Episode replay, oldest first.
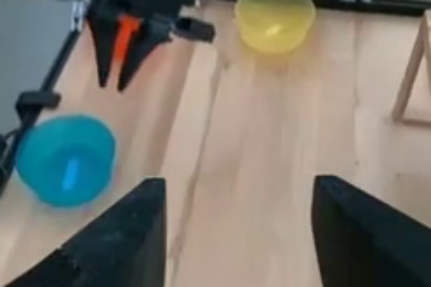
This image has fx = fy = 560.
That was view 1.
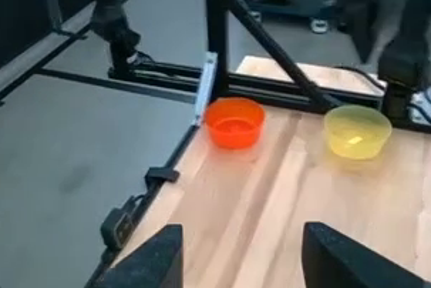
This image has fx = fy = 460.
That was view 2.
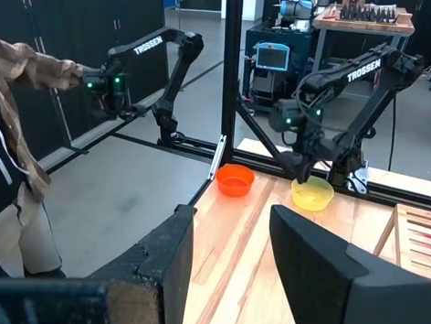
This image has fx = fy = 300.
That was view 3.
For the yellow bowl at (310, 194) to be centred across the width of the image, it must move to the left.
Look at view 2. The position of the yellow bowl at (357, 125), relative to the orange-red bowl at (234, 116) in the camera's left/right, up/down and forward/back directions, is 22 cm to the right, 2 cm down and 7 cm back.
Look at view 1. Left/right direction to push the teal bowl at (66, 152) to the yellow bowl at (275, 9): right.
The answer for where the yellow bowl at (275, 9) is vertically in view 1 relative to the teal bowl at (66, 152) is up.
